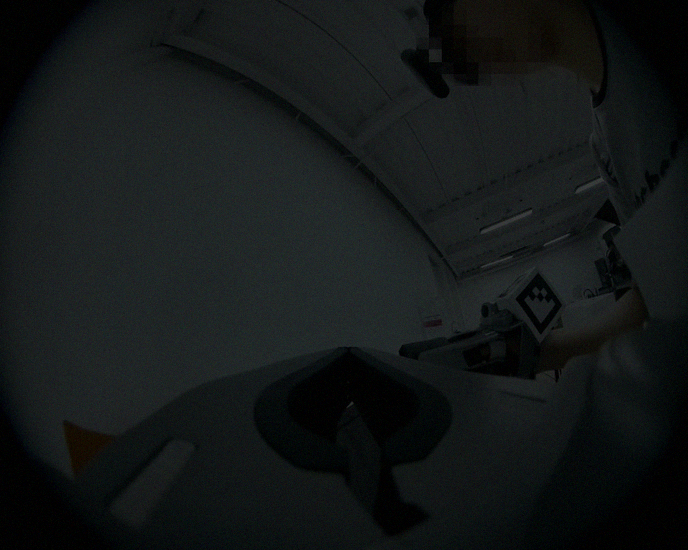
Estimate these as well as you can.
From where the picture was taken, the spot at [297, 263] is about 66 cm away.
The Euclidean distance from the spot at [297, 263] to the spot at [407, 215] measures 227 cm.
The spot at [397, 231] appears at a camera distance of 183 cm.
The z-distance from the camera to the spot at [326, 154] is 118 cm.
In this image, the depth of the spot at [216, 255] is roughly 43 cm.
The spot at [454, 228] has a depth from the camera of 284 cm.
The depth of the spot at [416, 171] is 171 cm.
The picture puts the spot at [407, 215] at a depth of 238 cm.
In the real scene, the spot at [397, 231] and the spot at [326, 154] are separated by 114 cm, point to point.
